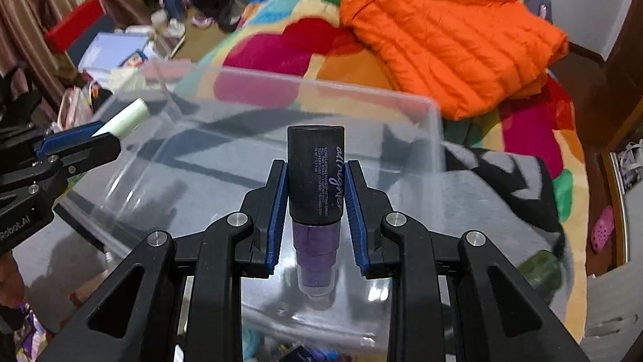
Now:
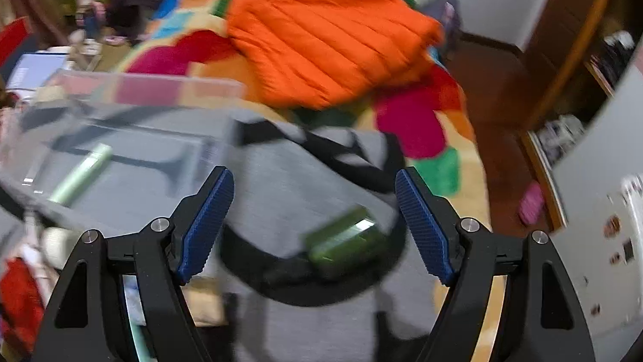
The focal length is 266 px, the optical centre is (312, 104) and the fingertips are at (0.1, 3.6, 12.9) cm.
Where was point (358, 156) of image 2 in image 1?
[524, 187]
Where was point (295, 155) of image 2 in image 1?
[472, 187]
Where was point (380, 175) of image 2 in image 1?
[544, 209]
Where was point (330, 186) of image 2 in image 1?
[506, 223]
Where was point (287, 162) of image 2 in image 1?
[464, 196]
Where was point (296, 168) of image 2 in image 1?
[474, 203]
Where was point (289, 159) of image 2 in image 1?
[466, 192]
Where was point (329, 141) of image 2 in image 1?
[497, 168]
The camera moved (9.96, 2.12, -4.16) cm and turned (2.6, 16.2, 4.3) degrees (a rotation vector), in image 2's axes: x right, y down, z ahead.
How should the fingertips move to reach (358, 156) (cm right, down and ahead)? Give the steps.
Same point in image 1: (524, 187)
Lens distortion: too large to triangulate
Estimated depth ≈ 25.2 cm
Right of the camera ≈ 4.5 cm
Down from the camera ≈ 5.0 cm
Offset = (right, down, depth) - fingertips = (4.5, 5.0, 25.2) - (0.1, 3.6, 12.9) = (4.4, 1.4, 12.3) cm
Between the fingers? no
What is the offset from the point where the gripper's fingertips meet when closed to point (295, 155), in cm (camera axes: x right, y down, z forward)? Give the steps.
Same point in image 1: (472, 187)
Lens distortion: too large to triangulate
Estimated depth ≈ 25.0 cm
Right of the camera = (x - centre x) · depth / focal length = (295 - 312) · 25.0 / 266 = -1.6 cm
Down from the camera = (y - centre y) · depth / focal length = (155 - 104) · 25.0 / 266 = 4.8 cm
Offset = (right, down, depth) - fingertips = (-1.6, 4.8, 25.0) - (0.1, 3.6, 12.9) = (-1.7, 1.2, 12.1) cm
Between the fingers? no
